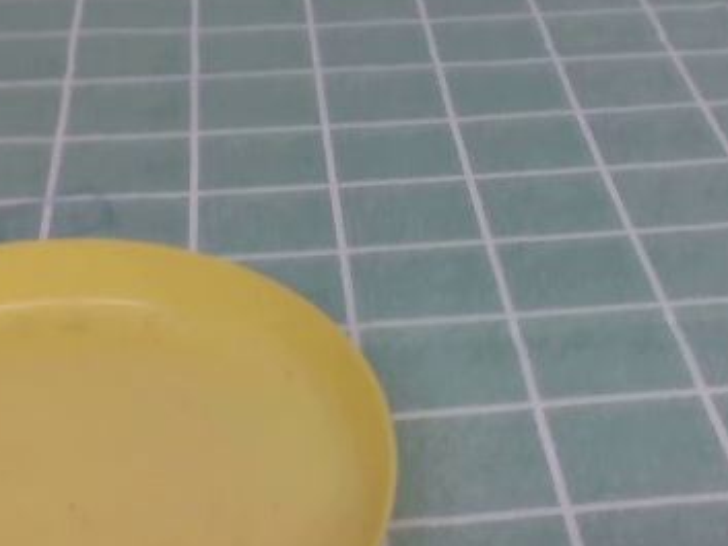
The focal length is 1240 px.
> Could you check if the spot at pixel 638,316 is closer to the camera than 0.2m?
No.
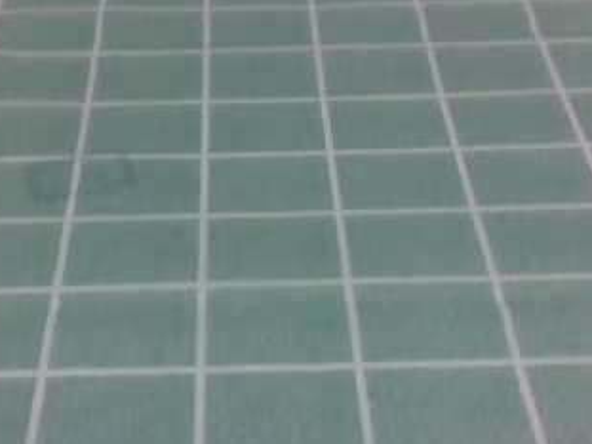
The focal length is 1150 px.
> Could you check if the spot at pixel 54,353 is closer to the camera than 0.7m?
Yes.
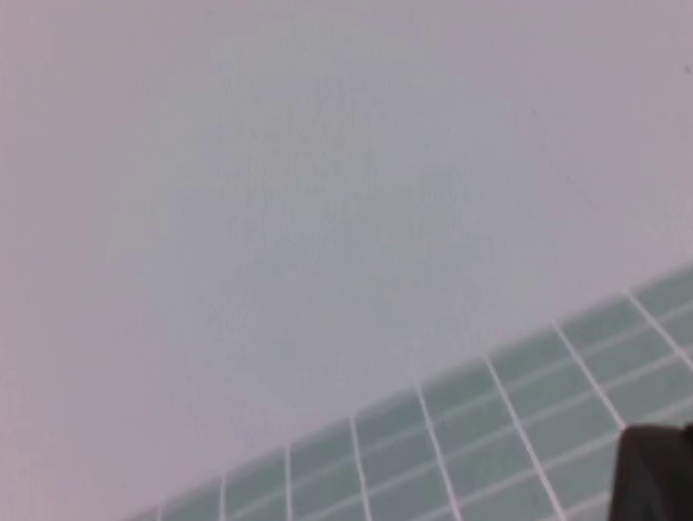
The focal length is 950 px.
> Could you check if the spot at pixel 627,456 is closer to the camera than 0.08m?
No.
